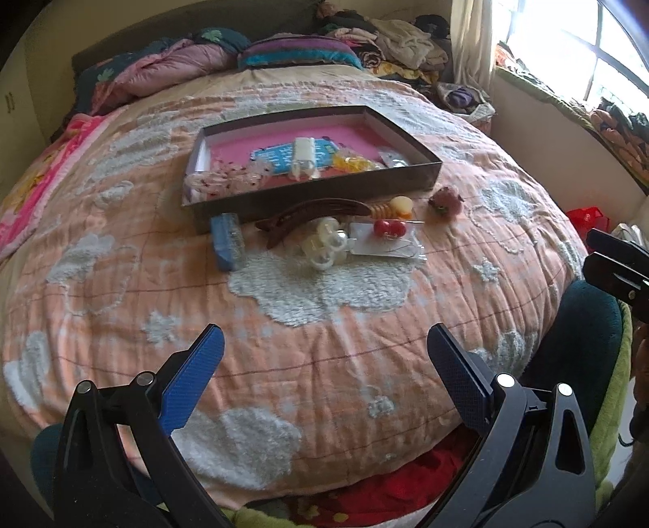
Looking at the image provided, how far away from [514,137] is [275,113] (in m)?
1.732

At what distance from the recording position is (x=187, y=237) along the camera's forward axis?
0.233m

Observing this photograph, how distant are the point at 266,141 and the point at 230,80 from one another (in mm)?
715

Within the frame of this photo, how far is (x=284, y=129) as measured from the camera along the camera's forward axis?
38.8cm

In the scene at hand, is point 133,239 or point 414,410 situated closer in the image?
point 414,410

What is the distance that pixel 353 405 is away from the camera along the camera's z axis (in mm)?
160

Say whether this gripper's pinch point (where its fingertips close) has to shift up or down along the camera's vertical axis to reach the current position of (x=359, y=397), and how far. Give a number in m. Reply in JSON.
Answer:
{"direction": "down", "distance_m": 0.067}

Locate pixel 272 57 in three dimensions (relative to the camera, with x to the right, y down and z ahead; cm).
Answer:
(-24.1, -95.4, 88.4)

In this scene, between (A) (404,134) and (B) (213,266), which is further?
(A) (404,134)

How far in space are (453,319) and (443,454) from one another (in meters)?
0.172

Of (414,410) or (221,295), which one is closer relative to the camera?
(414,410)

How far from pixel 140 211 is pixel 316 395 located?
11.86 inches

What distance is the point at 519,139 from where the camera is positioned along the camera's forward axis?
3.820ft

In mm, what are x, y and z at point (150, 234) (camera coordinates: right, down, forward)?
(-197, -28, 234)

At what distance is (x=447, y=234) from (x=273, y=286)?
0.194 meters

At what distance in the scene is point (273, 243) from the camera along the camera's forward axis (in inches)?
9.08

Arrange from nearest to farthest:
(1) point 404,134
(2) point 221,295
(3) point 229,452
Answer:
(3) point 229,452
(2) point 221,295
(1) point 404,134

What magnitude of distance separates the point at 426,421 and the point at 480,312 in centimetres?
11.2

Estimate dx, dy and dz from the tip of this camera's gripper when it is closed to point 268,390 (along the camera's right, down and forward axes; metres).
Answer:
(-0.039, 0.060, 0.028)

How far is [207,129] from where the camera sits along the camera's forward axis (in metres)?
0.344

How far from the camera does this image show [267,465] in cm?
13.8

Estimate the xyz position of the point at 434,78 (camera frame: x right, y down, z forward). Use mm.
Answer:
(815, -1331, 1353)

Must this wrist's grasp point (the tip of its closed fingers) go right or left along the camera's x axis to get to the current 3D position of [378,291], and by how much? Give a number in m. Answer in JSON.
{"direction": "right", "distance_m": 0.048}

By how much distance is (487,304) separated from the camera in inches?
8.11

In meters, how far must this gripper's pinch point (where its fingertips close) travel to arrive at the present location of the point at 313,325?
0.063

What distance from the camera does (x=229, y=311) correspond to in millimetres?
191

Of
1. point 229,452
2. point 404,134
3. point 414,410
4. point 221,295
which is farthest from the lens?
point 404,134
